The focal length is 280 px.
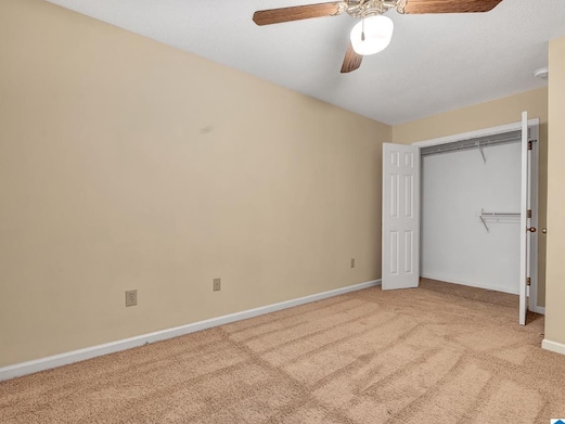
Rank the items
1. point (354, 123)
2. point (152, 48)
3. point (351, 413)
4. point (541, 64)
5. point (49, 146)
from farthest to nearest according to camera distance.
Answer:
point (354, 123) > point (541, 64) > point (152, 48) > point (49, 146) > point (351, 413)

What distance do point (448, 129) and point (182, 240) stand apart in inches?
147

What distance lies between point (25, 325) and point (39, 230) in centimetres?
61

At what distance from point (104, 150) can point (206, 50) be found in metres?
1.20

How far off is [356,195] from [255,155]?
5.66 ft

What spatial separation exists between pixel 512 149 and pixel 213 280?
413 cm

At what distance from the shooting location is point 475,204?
13.9 feet

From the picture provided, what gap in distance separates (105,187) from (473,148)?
4619mm

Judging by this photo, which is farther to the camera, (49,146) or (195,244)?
(195,244)

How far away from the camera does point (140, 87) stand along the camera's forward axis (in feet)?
7.05

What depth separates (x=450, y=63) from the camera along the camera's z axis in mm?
2667

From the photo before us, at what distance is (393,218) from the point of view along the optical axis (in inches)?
159

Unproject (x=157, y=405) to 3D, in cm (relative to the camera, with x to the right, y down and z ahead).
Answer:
(-68, 104, 148)

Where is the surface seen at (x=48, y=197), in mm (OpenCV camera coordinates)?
(-1557, -93, 1769)

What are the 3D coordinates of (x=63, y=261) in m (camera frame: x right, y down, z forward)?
(-1.49, 0.34, 1.82)

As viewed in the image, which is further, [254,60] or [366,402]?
[254,60]

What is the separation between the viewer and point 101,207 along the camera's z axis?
1972 millimetres

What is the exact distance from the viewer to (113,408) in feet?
4.72

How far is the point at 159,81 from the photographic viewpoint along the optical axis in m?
2.25

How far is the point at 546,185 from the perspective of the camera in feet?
10.7

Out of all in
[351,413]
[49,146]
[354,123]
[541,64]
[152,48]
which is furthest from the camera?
[354,123]

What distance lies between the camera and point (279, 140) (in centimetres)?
309
